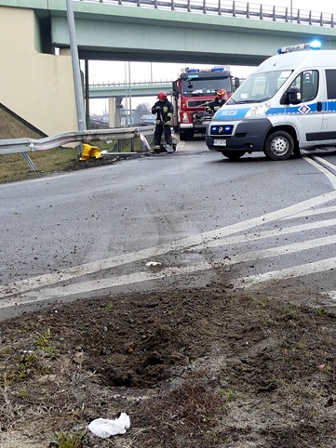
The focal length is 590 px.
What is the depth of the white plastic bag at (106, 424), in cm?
231.2
